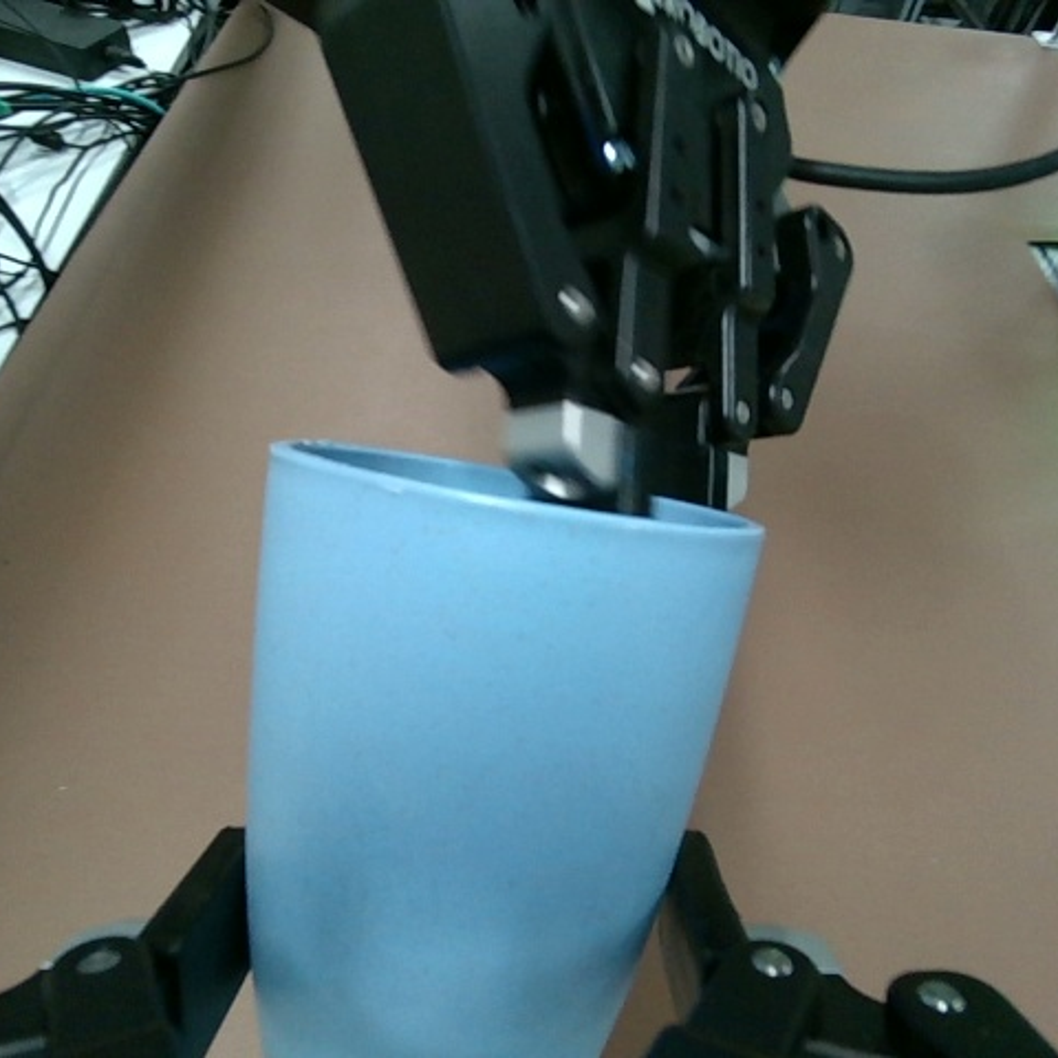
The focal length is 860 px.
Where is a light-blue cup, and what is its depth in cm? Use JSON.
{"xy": [492, 666], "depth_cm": 15.0}
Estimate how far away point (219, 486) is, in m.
0.57
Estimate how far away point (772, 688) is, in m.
0.52
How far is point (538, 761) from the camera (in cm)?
15.8
